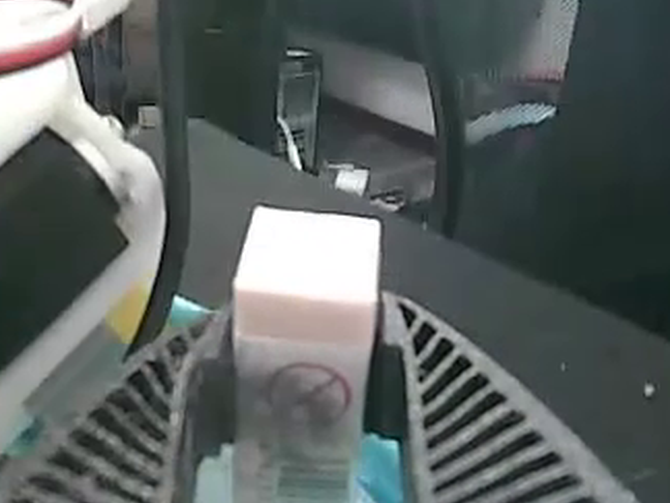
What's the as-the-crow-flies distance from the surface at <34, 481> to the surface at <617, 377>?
38.3 centimeters
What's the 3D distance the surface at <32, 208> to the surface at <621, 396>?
34.7 centimeters
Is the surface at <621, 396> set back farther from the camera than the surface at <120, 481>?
yes
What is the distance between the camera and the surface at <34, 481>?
9.3 centimeters
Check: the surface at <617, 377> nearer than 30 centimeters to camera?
no
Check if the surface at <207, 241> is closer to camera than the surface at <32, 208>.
no
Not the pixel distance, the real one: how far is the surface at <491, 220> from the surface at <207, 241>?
36.7 centimeters
